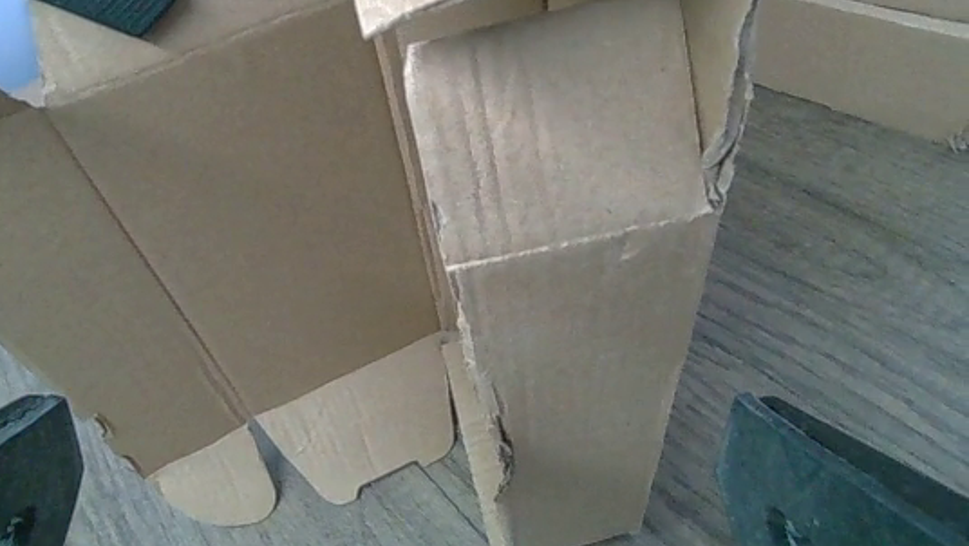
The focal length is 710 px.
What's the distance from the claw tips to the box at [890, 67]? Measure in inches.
It measures 13.8 in.

